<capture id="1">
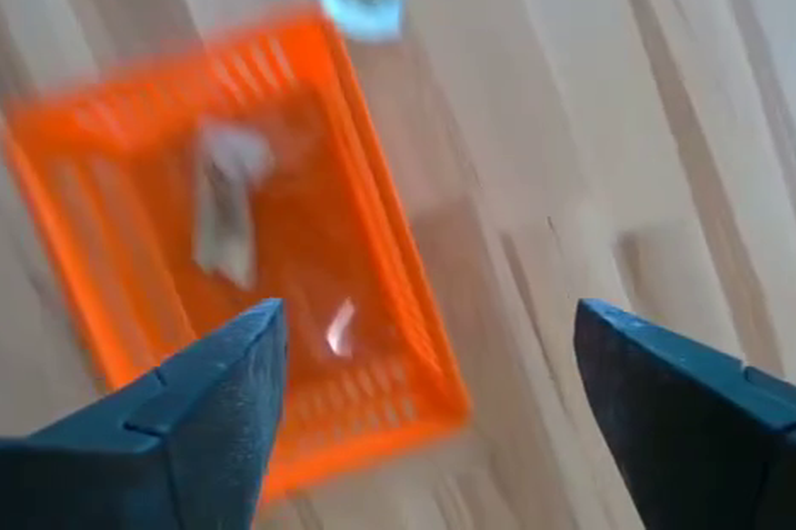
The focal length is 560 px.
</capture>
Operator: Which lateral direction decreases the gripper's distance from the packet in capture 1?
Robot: Left.
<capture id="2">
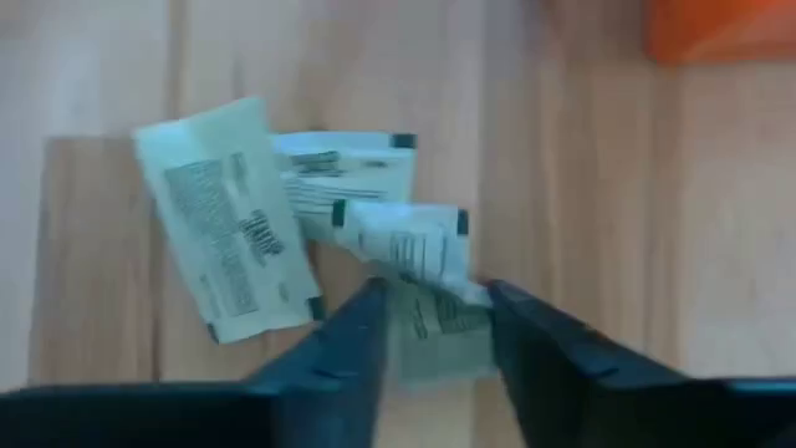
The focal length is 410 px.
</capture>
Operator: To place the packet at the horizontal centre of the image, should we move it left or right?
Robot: Right.
